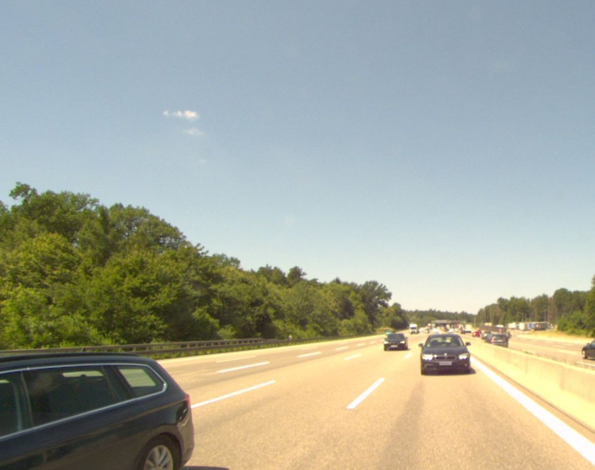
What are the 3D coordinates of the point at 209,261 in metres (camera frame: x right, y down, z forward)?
(-9.67, 3.65, 63.05)

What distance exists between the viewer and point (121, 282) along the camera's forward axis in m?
49.1

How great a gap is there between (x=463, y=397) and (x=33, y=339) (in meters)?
30.9

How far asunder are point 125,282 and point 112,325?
7389 mm

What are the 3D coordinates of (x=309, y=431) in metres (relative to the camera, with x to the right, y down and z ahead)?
(0.19, 3.31, 7.92)

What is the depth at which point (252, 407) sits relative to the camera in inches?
441

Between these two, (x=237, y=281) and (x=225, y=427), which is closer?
(x=225, y=427)

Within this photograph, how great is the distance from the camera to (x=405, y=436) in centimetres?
692

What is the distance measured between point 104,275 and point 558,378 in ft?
156

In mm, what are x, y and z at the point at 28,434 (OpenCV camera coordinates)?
(-1746, 1382, 3642)

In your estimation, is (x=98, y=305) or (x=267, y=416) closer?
(x=267, y=416)

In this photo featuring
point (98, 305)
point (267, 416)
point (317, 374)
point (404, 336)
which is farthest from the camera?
point (98, 305)

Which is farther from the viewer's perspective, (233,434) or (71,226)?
(71,226)

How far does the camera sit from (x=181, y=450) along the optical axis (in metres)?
4.92

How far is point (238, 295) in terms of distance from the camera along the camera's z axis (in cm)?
6131

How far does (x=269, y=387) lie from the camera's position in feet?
49.2

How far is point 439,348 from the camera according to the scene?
18.0 m

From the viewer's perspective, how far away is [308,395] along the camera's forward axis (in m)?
12.6

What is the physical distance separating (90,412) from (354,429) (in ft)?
14.5

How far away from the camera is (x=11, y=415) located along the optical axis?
3740 mm

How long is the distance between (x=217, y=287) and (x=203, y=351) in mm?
17638

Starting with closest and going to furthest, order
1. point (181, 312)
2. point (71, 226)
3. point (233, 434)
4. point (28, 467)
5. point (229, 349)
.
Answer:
point (28, 467), point (233, 434), point (229, 349), point (181, 312), point (71, 226)

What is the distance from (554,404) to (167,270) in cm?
4976
